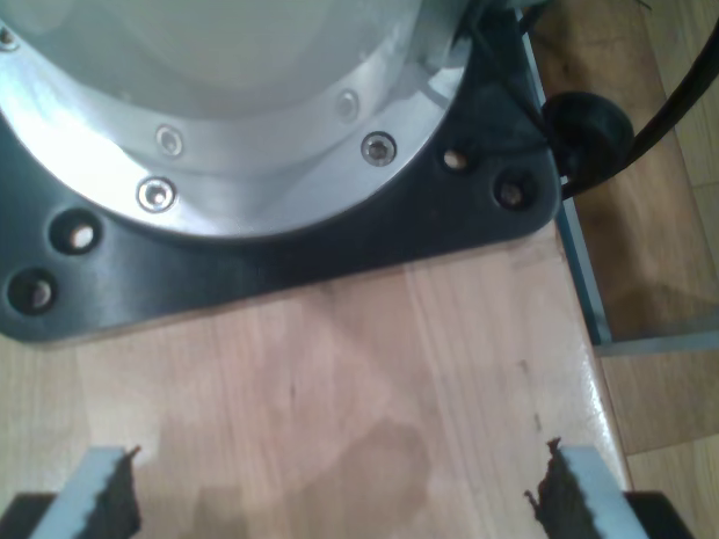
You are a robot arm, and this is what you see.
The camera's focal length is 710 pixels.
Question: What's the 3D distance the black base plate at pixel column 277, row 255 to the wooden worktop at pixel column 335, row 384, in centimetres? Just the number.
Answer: 3.9

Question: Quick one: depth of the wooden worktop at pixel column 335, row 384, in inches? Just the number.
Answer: 7.1

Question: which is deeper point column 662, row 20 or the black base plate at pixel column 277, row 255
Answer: point column 662, row 20

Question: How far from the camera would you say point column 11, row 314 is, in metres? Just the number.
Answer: 0.171

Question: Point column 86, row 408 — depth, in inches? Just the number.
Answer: 6.9

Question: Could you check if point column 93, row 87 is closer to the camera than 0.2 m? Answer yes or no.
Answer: Yes

